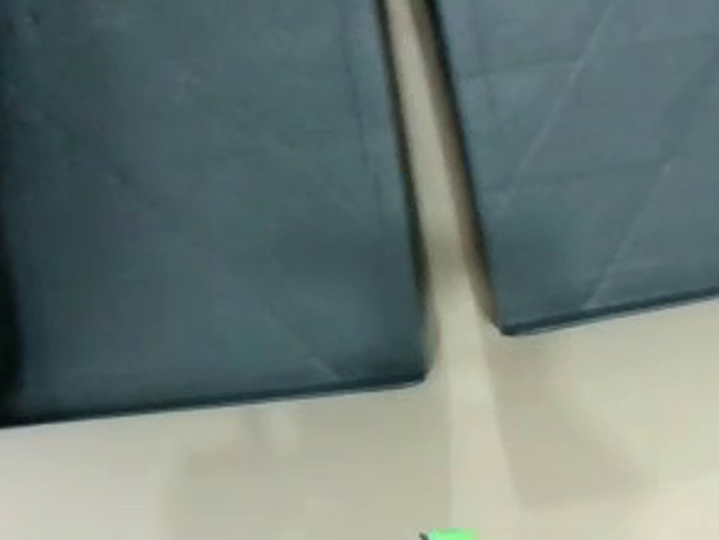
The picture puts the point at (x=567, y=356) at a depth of 0.318 m.
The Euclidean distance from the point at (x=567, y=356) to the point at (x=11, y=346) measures 0.193 m.
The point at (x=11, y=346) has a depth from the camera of 0.271 m.
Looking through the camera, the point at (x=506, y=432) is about 0.318 m away.
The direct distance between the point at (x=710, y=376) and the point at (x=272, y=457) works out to 0.166 m.
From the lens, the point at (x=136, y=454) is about 0.333 m away.
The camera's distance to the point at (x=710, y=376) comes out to 0.311 m.
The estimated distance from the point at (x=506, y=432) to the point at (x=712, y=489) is 0.082 m.
